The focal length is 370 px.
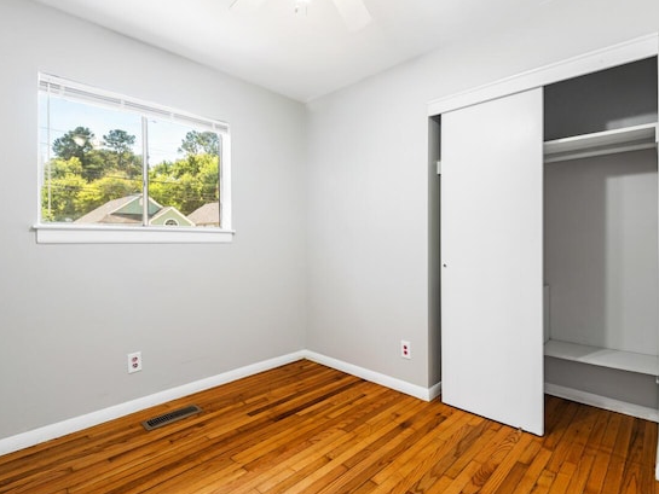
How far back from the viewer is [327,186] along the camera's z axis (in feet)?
11.2

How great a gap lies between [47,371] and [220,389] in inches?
44.7

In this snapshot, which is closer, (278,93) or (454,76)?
(454,76)

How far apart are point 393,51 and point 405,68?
19 cm

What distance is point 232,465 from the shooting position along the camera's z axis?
6.29 feet

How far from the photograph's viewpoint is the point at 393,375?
2883mm

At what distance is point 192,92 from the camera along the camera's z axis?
111 inches

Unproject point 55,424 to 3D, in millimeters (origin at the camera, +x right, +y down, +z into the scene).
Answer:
(-1609, 1043, 2181)

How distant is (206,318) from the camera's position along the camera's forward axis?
9.51 ft

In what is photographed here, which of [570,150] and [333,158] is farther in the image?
[333,158]

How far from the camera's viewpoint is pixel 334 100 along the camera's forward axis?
333cm

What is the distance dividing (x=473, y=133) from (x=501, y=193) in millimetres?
453

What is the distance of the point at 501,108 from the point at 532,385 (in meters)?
1.71

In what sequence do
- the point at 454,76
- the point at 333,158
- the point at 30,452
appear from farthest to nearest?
the point at 333,158, the point at 454,76, the point at 30,452

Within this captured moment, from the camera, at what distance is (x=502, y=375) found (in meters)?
2.29

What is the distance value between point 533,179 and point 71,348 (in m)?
2.95

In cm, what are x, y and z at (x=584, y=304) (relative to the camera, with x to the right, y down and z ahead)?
(183, 42, 259)

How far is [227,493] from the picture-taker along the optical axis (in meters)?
1.70

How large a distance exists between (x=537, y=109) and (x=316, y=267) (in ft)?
7.25

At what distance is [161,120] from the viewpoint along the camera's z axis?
2.70 metres

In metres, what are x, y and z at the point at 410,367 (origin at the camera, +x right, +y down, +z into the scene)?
(0.62, 0.92, 2.77)

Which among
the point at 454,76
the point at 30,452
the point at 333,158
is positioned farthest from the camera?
the point at 333,158

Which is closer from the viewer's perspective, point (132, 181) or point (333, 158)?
point (132, 181)
